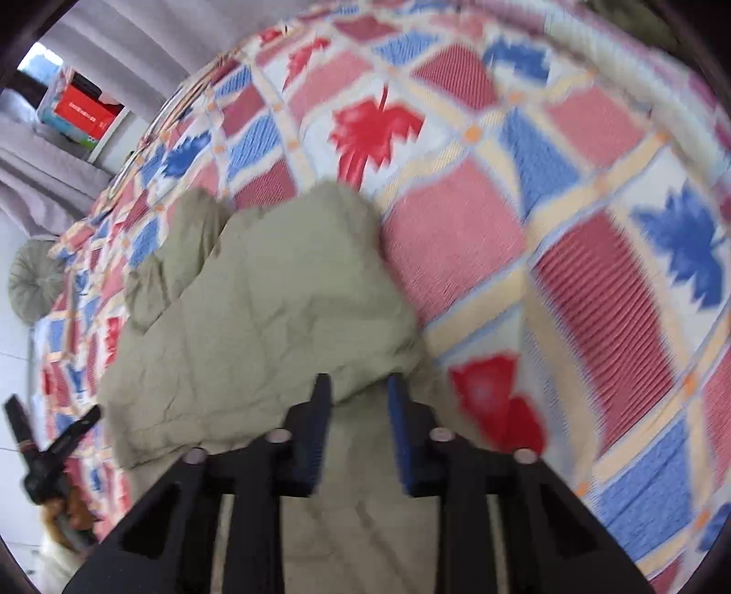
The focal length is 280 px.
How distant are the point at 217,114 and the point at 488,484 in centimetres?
66.3

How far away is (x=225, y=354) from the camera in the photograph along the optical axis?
0.219m

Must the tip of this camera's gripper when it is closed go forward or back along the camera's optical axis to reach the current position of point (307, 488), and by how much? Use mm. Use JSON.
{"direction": "back", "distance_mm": 63}

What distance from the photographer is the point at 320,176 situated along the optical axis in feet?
0.910

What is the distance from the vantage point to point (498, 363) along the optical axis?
15.4cm

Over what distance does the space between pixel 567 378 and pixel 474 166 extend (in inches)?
6.53

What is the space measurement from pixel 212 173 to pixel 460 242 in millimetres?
403

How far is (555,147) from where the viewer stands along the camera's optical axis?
160 mm

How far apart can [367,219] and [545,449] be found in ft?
0.637

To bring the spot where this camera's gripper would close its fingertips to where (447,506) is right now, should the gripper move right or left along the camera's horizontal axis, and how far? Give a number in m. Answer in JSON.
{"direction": "right", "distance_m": 0.020}

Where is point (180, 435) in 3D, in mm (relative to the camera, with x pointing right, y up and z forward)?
(-198, -137, 245)

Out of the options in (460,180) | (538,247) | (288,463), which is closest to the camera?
(288,463)

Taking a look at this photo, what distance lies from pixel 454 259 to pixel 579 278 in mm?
89

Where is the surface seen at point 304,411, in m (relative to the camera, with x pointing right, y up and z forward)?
(-0.019, -0.035, 0.094)

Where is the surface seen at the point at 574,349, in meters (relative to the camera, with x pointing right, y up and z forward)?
(0.130, -0.022, 0.131)

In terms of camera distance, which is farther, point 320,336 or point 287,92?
point 287,92

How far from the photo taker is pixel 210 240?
26.9 centimetres

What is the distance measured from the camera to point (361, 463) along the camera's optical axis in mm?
158

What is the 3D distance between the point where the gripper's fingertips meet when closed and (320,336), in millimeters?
71

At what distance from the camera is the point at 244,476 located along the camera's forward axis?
61mm

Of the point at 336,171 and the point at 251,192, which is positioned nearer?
the point at 336,171

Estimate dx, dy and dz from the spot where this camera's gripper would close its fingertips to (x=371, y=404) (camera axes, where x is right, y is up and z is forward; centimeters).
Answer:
(0.7, -1.8, 3.2)

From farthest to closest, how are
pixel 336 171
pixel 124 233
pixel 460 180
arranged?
pixel 124 233 > pixel 336 171 > pixel 460 180

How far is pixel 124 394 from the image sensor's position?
296 millimetres

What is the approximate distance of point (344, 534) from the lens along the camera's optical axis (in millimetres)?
154

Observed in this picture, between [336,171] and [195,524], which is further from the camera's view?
[336,171]

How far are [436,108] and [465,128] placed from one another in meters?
0.046
